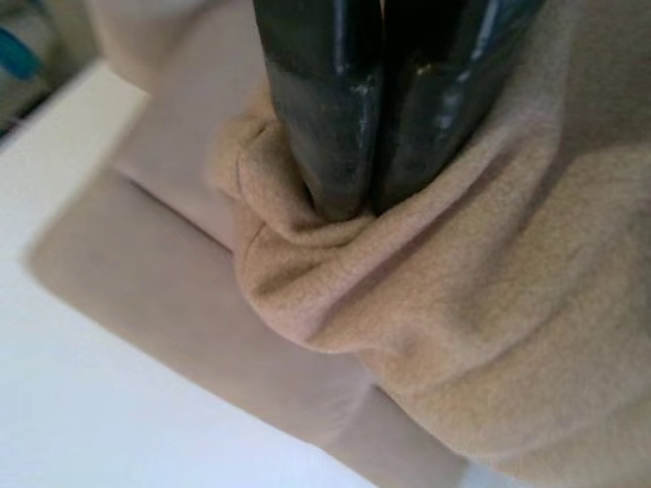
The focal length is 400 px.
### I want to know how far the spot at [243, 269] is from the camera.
108 mm

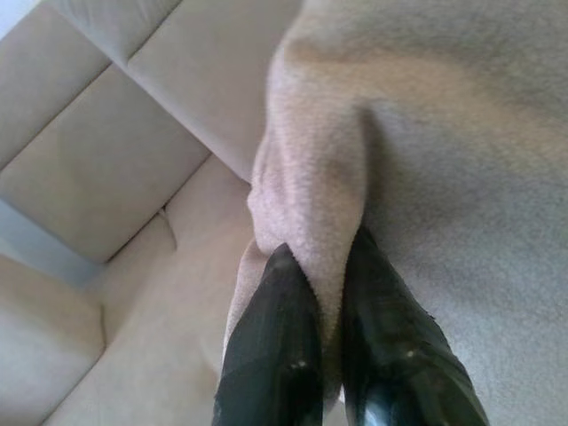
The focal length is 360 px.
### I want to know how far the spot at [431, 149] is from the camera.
70 mm

